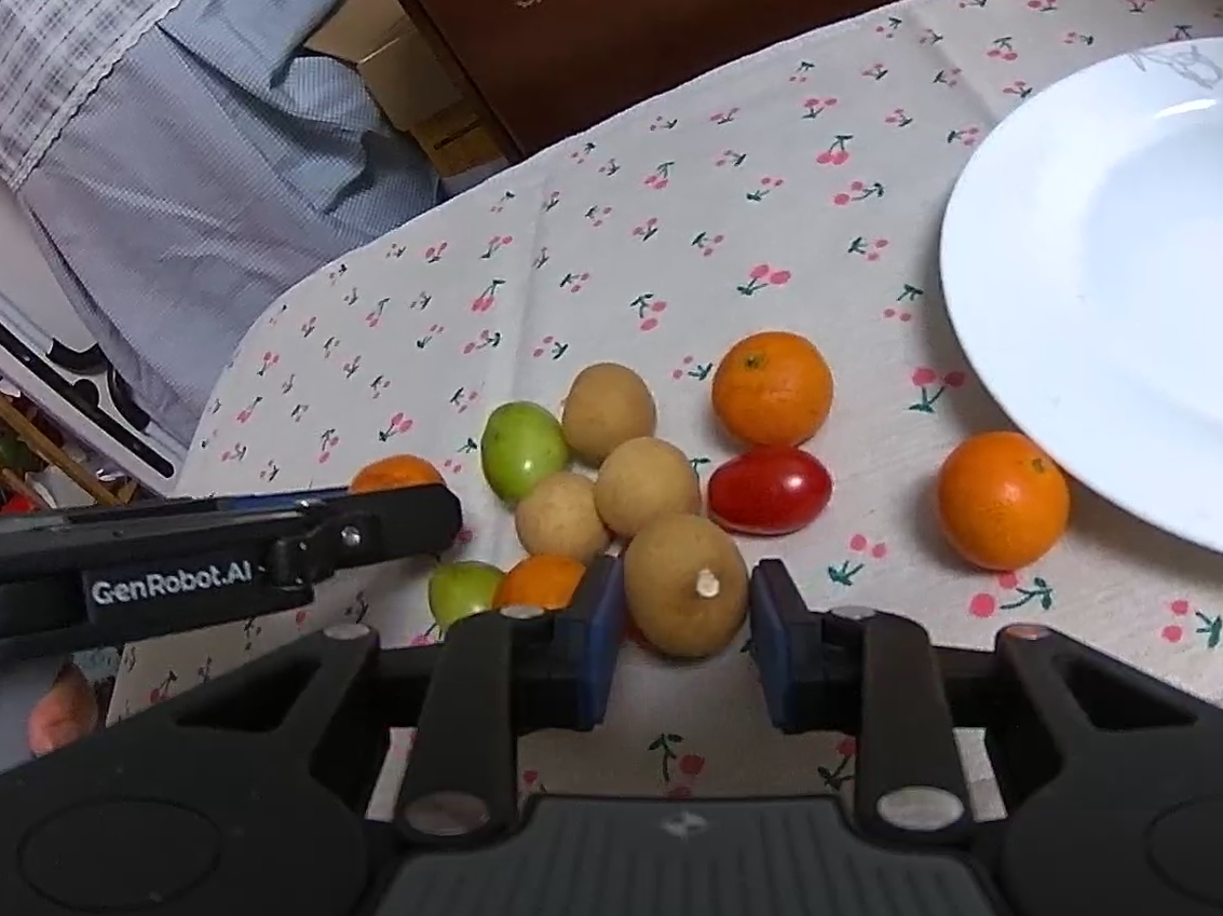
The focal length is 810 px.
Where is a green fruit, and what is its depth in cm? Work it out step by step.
Location: (521, 434)
Opposite edges: (483, 473), (556, 419)
Size in the image = sqrt((556 - 483)^2 + (473 - 419)^2) = 91 px
Physical size: about 2.7 cm
Depth = focal length * physical size / size in the image = 810 * 2.7 / 91 = 24.0 cm
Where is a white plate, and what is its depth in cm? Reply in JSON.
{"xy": [1139, 298], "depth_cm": 18.7}
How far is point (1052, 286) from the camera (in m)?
0.198
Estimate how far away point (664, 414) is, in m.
0.243
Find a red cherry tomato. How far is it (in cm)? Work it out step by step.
Location: (774, 488)
Opposite edges: (707, 491), (831, 491)
Size in the image = 831 - 707 = 124 px
Physical size: about 3.1 cm
Depth = focal length * physical size / size in the image = 810 * 3.1 / 124 = 20.2 cm
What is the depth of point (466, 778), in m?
0.062
